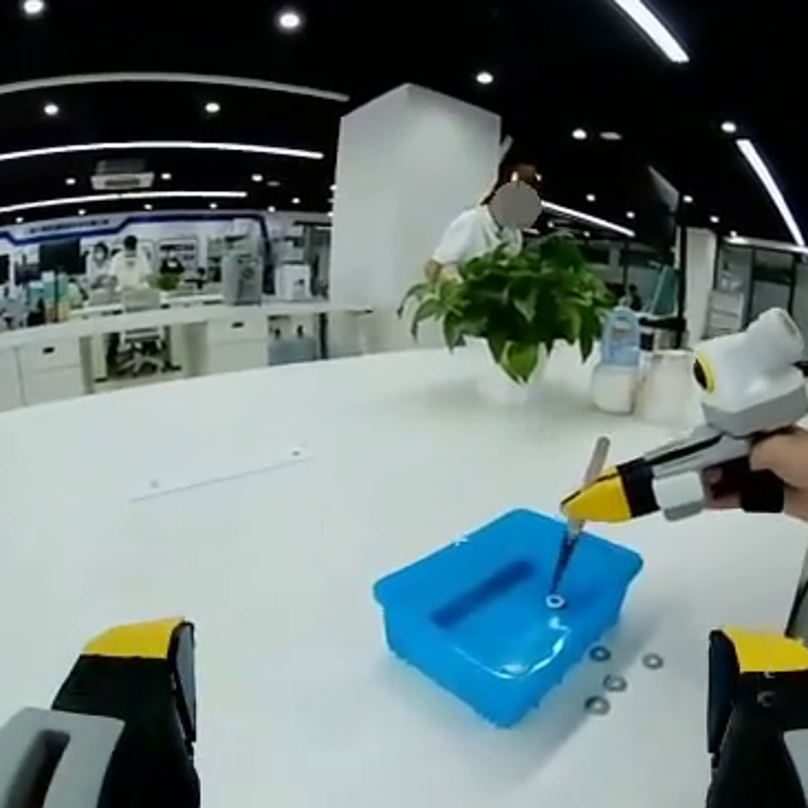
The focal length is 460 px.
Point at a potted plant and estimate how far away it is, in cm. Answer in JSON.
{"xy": [531, 298], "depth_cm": 74.9}
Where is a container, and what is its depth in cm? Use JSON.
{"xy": [467, 617], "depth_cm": 32.1}
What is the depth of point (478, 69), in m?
2.739
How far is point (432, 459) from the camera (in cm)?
62.0
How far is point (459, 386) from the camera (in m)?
1.011
